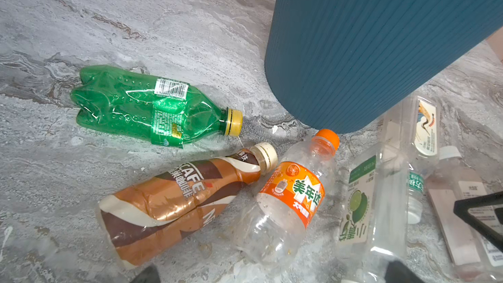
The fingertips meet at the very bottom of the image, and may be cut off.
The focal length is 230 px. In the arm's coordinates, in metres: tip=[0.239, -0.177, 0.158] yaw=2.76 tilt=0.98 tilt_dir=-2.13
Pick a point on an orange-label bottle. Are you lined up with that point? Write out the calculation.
Orange-label bottle: at (294, 185)
Going straight down, the gripper lands at: (231, 279)
Error right in the picture ≈ 0.045 m
Error up in the picture ≈ 0.072 m
Picture right, in the arm's axes = (cos(yaw), sin(yaw)) = (cos(2.76), sin(2.76)) = (-0.928, 0.372)
Picture up, in the arm's axes = (-sin(yaw), cos(yaw)) = (-0.372, -0.928)
Move = error right × picture right + error up × picture up = 0.045 × (-0.928, 0.372) + 0.072 × (-0.372, -0.928) = (-0.069, -0.050) m
Target = tip + move = (0.239, -0.177) + (-0.069, -0.050) = (0.170, -0.227) m
Length of the move = √((-0.069)² + (-0.050)²) = 0.085 m
Lined up (within 0.02 m)? 0.085 ≥ 0.02, so no
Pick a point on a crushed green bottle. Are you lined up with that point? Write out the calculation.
Crushed green bottle: at (158, 110)
Going straight down, the gripper lands at: (231, 279)
Error right in the picture ≈ -0.090 m
Error up in the picture ≈ 0.144 m
Picture right, in the arm's axes = (cos(yaw), sin(yaw)) = (cos(2.76), sin(2.76)) = (-0.928, 0.372)
Picture up, in the arm's axes = (-sin(yaw), cos(yaw)) = (-0.372, -0.928)
Move = error right × picture right + error up × picture up = -0.090 × (-0.928, 0.372) + 0.144 × (-0.372, -0.928) = (0.030, -0.167) m
Target = tip + move = (0.239, -0.177) + (0.030, -0.167) = (0.269, -0.344) m
Length of the move = √(0.030² + (-0.167)²) = 0.170 m
Lined up (within 0.02 m)? 0.170 ≥ 0.02, so no
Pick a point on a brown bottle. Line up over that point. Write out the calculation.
Brown bottle: at (158, 210)
Going straight down, the gripper lands at: (231, 279)
Error right in the picture ≈ -0.065 m
Error up in the picture ≈ 0.044 m
Picture right, in the arm's axes = (cos(yaw), sin(yaw)) = (cos(2.76), sin(2.76)) = (-0.928, 0.372)
Picture up, in the arm's axes = (-sin(yaw), cos(yaw)) = (-0.372, -0.928)
Move = error right × picture right + error up × picture up = -0.065 × (-0.928, 0.372) + 0.044 × (-0.372, -0.928) = (0.044, -0.065) m
Target = tip + move = (0.239, -0.177) + (0.044, -0.065) = (0.283, -0.242) m
Length of the move = √(0.044² + (-0.065)²) = 0.078 m
Lined up before the move (within 0.02 m)? 0.078 ≥ 0.02, so no
